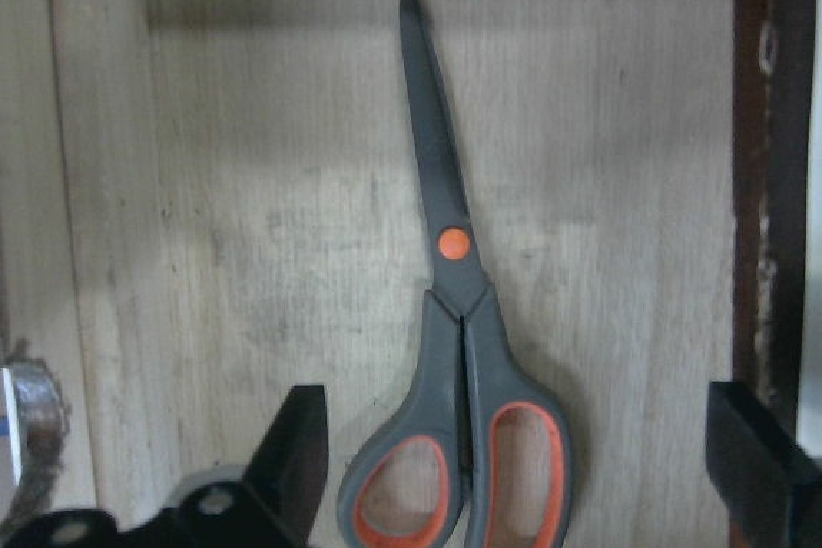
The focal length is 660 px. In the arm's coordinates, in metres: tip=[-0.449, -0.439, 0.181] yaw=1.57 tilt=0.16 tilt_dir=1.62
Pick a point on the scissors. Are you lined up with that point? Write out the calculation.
Scissors: at (468, 382)
Going straight down, the gripper lands at: (480, 388)
Error right in the image ~ -0.003 m
Error up in the image ~ 0.002 m
Image right, in the arm's axes = (cos(yaw), sin(yaw)) = (cos(1.57), sin(1.57)) = (0.001, 1.000)
Image up, in the arm's axes = (-sin(yaw), cos(yaw)) = (-1.000, 0.001)
Move = error right * image right + error up * image up = -0.003 * (0.001, 1.000) + 0.002 * (-1.000, 0.001) = (-0.002, -0.003) m
Target = tip + move = (-0.449, -0.439) + (-0.002, -0.003) = (-0.451, -0.442) m
Length of the move = sqrt((-0.002)**2 + (-0.003)**2) = 0.004 m
Lined up (within 0.02 m)? 0.004 < 0.02, so yes
